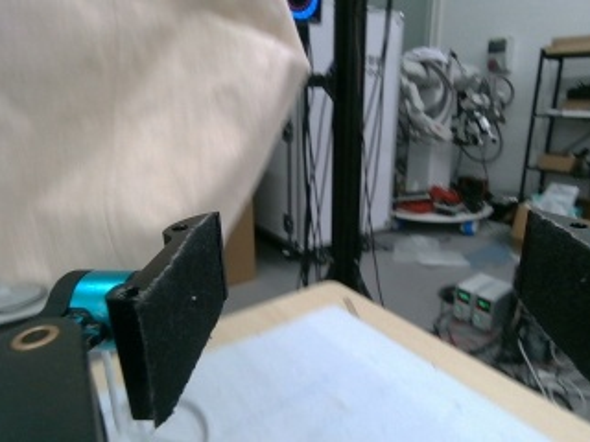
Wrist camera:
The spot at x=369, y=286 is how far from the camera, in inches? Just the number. 84.7
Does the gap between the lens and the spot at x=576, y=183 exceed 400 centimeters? no
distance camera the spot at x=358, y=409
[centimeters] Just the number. 41.4
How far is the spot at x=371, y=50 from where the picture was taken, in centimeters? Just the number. 221.3
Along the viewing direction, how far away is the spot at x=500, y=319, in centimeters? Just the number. 165.2
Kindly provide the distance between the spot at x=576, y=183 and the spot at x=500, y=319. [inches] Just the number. 70.0
